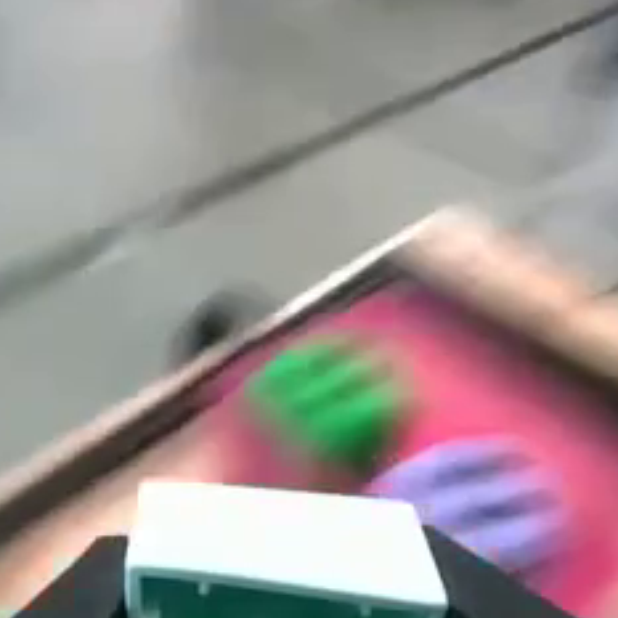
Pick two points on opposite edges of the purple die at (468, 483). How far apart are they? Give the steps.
True size ≈ 9.2 cm
Edge pixels: (415, 453), (565, 539)
Size in pixels = sqrt((565 - 415)^2 + (539 - 453)^2) = 173 px
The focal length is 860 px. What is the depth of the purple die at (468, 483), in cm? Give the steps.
Depth = focal length * true size / size in pixels = 860 * 9.2 / 173 = 45.7 cm
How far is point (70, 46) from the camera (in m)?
3.230
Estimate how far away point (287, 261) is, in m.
2.380
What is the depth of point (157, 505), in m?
0.091
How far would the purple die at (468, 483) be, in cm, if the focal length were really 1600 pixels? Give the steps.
Depth = focal length * true size / size in pixels = 1600 * 9.2 / 173 = 85.1 cm
